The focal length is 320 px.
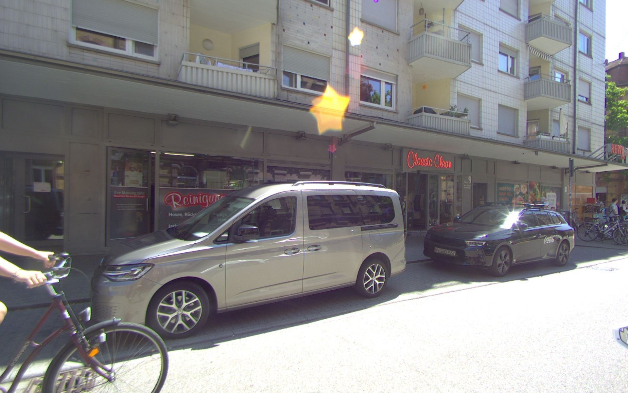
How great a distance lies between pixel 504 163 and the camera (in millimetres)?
16211

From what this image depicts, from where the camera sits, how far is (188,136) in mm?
8636

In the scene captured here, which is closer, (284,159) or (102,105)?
(102,105)

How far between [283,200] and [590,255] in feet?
33.1

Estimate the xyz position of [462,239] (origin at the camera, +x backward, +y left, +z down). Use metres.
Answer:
(-7.38, -3.36, 0.90)

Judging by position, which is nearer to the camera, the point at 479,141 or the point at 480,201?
the point at 479,141

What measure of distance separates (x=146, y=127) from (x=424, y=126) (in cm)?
806

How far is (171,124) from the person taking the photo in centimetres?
841

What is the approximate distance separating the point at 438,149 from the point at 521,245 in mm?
6877

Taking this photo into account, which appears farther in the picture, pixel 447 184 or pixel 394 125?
pixel 447 184

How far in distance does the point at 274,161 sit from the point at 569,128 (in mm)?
18498

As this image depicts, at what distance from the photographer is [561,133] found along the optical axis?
16418mm

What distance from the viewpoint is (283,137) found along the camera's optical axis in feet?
32.8

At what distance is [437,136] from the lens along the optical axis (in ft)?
37.6

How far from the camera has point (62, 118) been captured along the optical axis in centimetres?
729

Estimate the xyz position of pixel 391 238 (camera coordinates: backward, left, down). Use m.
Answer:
(-5.45, -1.26, 0.64)

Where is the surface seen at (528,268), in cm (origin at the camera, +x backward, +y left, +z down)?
(-763, -502, 158)

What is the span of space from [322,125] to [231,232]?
20.9 ft

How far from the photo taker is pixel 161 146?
8.26 metres

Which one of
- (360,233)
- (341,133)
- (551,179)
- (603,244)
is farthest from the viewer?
(551,179)

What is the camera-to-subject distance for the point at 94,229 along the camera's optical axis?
758 centimetres

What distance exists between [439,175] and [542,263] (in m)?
8.19

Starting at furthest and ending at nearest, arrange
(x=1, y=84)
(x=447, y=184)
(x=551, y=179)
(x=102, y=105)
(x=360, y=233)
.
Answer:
(x=551, y=179) > (x=447, y=184) > (x=102, y=105) > (x=1, y=84) > (x=360, y=233)
